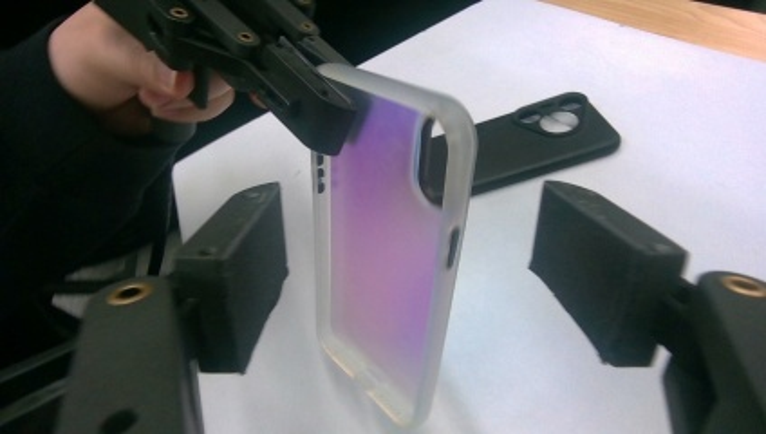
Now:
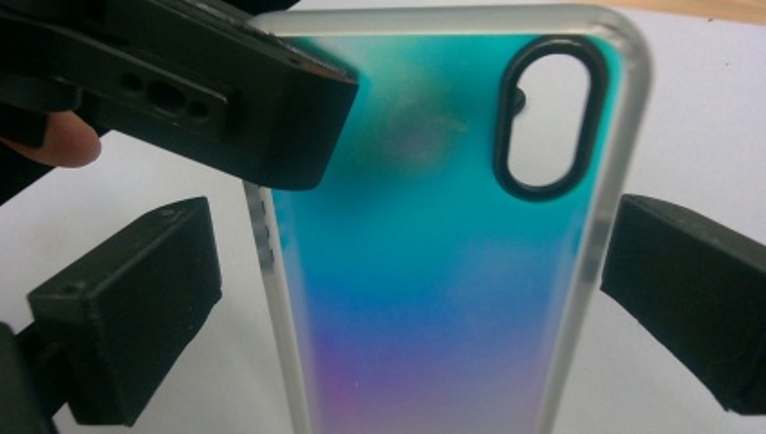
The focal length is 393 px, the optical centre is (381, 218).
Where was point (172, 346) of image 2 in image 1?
on the gripper
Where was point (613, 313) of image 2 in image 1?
hidden
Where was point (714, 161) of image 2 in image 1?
out of view
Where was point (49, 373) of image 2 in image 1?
on the gripper
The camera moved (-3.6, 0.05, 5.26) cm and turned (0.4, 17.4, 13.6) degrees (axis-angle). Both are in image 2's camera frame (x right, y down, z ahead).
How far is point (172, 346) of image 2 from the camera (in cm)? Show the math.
Same point in image 1: it moves with the camera, so can't triangulate
Estimated depth ≈ 7.0 cm
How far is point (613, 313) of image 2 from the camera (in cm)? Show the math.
Same point in image 1: hidden, so can't triangulate
Estimated depth ≈ 18.5 cm
